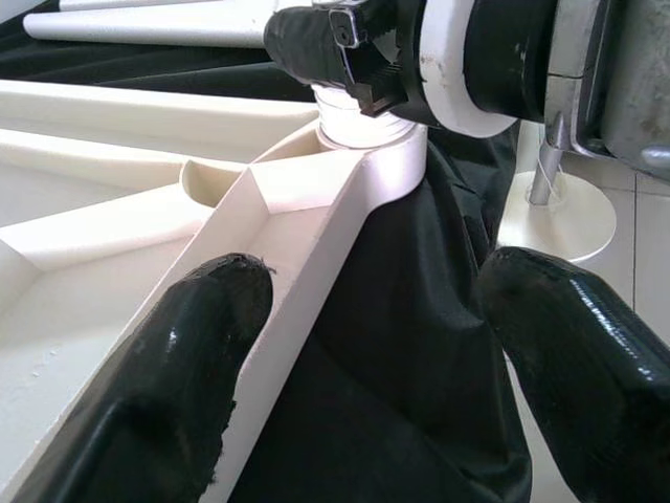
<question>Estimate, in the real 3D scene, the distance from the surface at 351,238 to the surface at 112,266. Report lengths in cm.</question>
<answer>12.8cm</answer>
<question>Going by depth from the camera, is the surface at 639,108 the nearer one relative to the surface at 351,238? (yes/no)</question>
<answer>Yes</answer>
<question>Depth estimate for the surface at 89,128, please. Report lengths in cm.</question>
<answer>28.7cm</answer>
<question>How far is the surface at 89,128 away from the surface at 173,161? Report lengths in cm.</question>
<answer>11.7cm</answer>
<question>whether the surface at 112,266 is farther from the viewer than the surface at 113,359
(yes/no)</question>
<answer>Yes</answer>
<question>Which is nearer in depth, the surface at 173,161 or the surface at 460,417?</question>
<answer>The surface at 460,417</answer>
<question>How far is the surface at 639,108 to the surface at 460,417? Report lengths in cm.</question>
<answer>12.2cm</answer>
